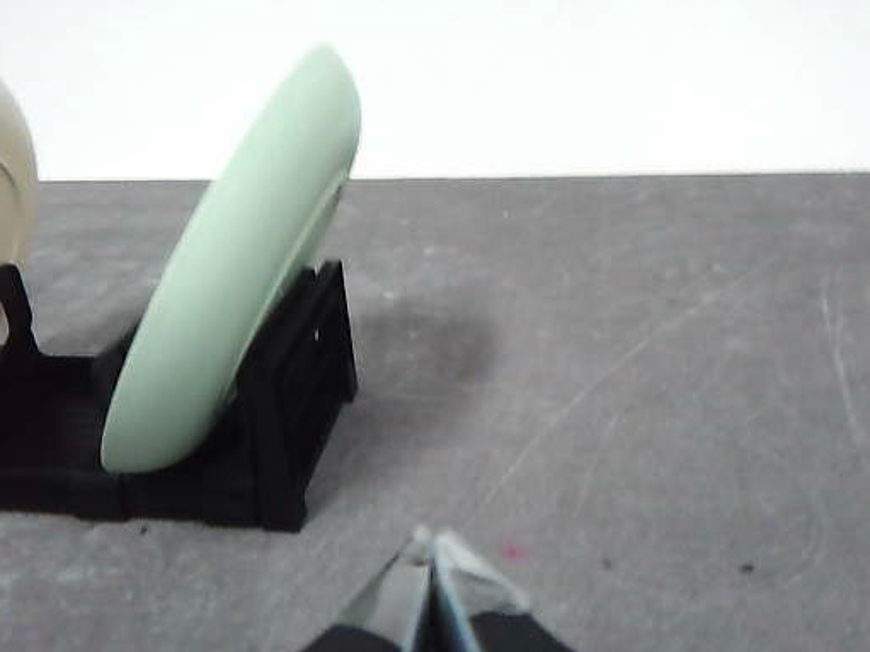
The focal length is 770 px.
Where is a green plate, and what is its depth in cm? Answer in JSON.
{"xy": [225, 281], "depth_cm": 24.4}
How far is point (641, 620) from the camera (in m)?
0.28
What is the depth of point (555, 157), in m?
0.73
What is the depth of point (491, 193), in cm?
70.5
